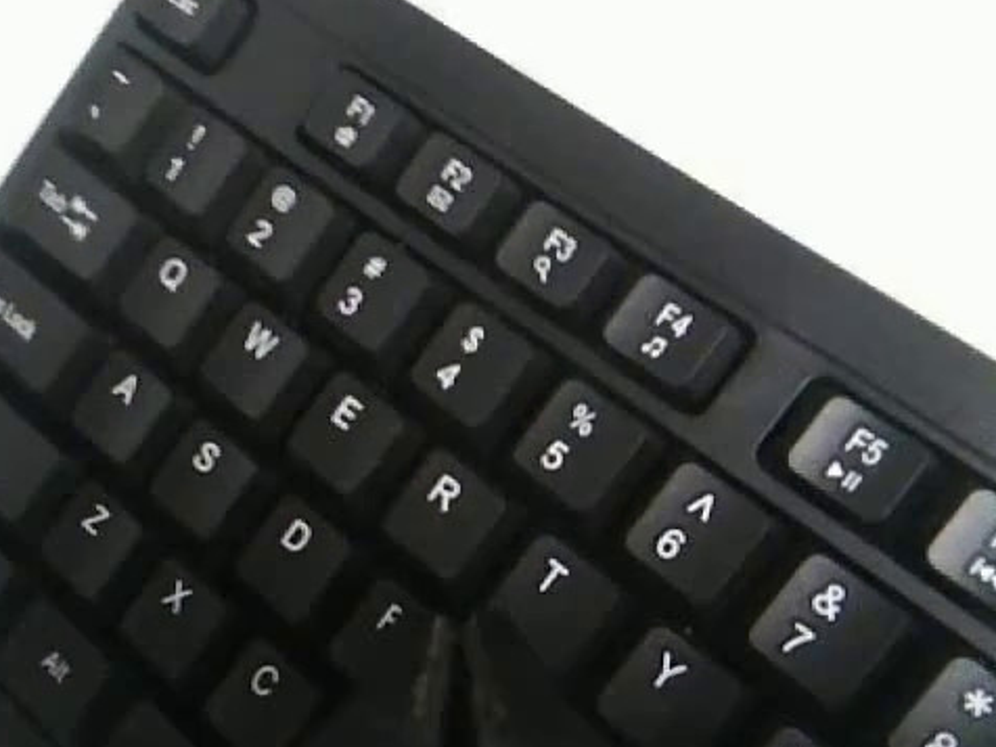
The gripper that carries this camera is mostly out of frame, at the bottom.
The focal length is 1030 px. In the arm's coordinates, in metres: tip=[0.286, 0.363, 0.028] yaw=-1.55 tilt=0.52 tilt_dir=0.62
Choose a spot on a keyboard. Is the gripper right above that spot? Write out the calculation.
Keyboard: pixel (300, 348)
Spot straight below the gripper: (497, 709)
Gap right in the picture ≈ -0.032 m
Gap up in the picture ≈ 0.051 m
Picture right, in the arm's axes = (cos(yaw), sin(yaw)) = (cos(-1.55), sin(-1.55)) = (0.021, -1.000)
Picture up, in the arm's axes = (-sin(yaw), cos(yaw)) = (1.000, 0.021)
Move = gap right · picture right + gap up · picture up = -0.032 · (0.021, -1.000) + 0.051 · (1.000, 0.021) = (0.050, 0.033) m
Goal = tip + move = (0.286, 0.363) + (0.050, 0.033) = (0.336, 0.396) m
Distance to move = √(0.050² + 0.033²) = 0.060 m
Lined up (within 0.02 m)? 0.060 ≥ 0.02, so no
